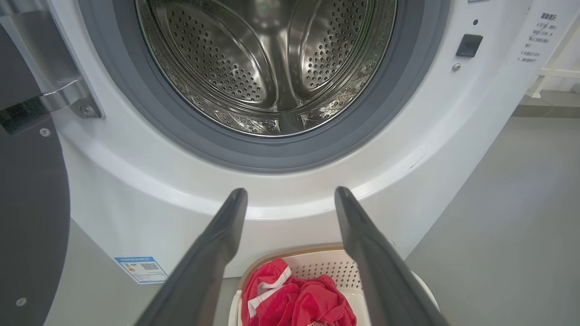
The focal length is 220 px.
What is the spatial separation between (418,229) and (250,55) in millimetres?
558

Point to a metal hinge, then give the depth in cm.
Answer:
(68, 94), 19.9 cm

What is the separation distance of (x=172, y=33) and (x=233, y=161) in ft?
1.44

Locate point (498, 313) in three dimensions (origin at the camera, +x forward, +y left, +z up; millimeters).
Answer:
(471, -464, -316)

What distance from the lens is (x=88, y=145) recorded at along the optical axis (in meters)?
0.25

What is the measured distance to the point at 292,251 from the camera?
408 millimetres

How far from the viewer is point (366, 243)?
7.2 centimetres

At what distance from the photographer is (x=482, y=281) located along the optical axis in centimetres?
52.6

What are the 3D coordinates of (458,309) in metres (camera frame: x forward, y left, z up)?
(0.479, -0.372, -0.304)

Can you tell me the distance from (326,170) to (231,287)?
34.9cm

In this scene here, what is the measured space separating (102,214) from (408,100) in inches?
17.72

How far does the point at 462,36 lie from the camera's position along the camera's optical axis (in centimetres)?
22.5

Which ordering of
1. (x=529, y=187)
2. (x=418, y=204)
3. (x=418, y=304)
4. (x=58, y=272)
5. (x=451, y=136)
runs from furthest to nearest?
(x=529, y=187)
(x=418, y=204)
(x=451, y=136)
(x=58, y=272)
(x=418, y=304)

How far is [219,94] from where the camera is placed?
61.2cm

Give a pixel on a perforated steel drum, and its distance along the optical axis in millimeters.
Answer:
(217, 59), 552 millimeters

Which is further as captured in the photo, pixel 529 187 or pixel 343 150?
pixel 529 187

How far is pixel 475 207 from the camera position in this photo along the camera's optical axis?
2.329 feet

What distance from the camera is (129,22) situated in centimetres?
20.6

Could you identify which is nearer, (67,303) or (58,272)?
(58,272)
